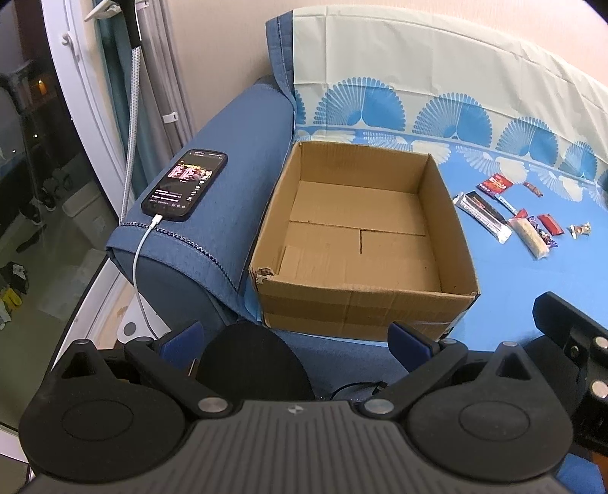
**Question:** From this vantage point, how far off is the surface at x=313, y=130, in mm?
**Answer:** 790 mm

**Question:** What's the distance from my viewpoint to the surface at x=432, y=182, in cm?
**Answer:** 49.3 cm

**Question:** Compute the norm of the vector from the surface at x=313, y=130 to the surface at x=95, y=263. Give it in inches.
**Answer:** 40.3 in

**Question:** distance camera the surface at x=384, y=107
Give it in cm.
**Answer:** 71.6 cm

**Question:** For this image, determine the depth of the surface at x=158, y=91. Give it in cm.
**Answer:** 71.2 cm

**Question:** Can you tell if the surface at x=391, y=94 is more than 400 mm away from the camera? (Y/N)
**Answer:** Y

